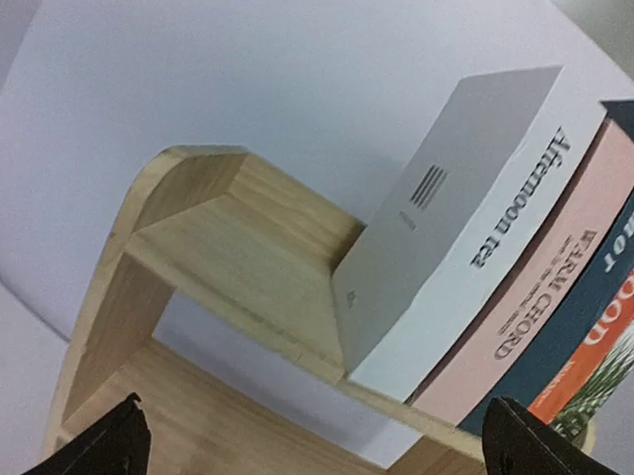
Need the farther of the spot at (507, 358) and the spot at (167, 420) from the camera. Looks like the spot at (167, 420).
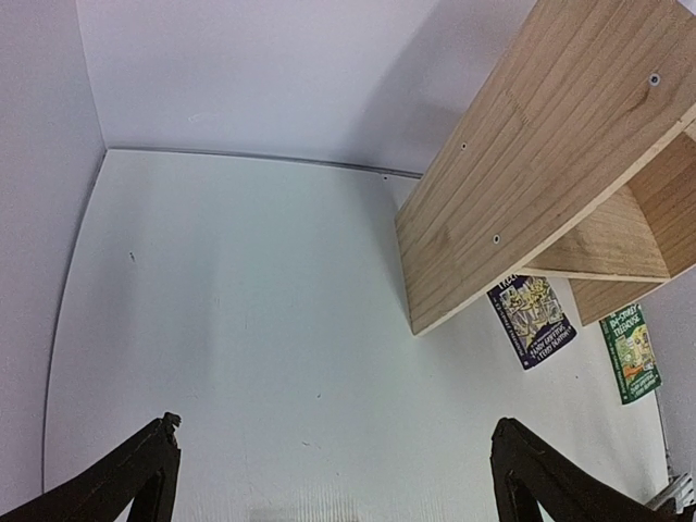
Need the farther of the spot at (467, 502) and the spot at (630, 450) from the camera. Looks like the spot at (630, 450).
